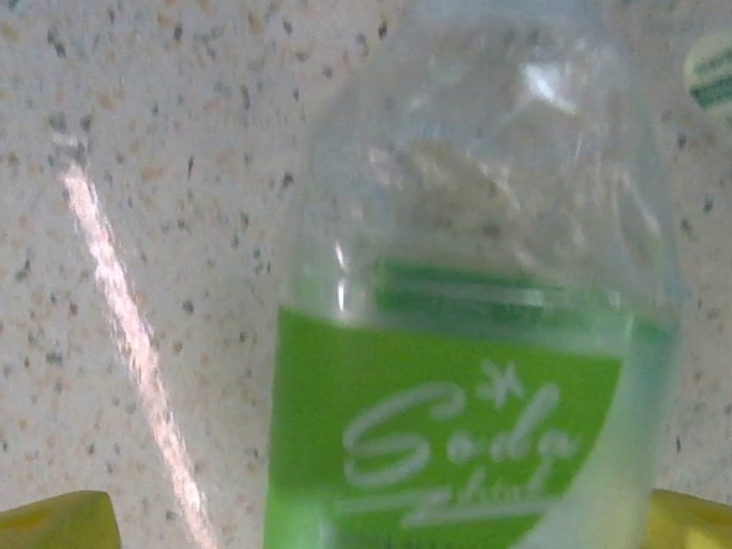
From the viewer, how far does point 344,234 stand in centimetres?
12.0

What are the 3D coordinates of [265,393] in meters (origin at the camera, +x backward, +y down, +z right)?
(-0.129, 0.027, -0.023)

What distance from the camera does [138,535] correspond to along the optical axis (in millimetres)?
136

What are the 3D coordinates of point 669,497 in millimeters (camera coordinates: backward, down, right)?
(-82, 33, 44)

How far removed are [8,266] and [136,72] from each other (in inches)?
2.06

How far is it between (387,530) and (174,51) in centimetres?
10.1

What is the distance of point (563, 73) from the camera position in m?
0.116

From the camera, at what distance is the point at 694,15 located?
113mm

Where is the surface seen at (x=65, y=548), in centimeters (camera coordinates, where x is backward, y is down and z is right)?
(-7.6, 3.8, -4.2)

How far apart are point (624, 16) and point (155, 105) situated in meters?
0.096

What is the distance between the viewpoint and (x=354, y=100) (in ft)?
0.390

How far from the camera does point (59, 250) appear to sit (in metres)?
0.126

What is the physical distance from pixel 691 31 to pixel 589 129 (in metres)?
0.026

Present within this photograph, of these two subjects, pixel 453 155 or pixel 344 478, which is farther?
pixel 453 155

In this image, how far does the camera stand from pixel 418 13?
116 millimetres

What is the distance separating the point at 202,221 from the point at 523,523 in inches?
3.48

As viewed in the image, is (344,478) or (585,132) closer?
(344,478)

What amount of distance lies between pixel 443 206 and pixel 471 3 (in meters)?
0.040

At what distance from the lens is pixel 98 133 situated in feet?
0.398

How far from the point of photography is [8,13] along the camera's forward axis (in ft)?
0.389

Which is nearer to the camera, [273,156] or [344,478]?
[344,478]
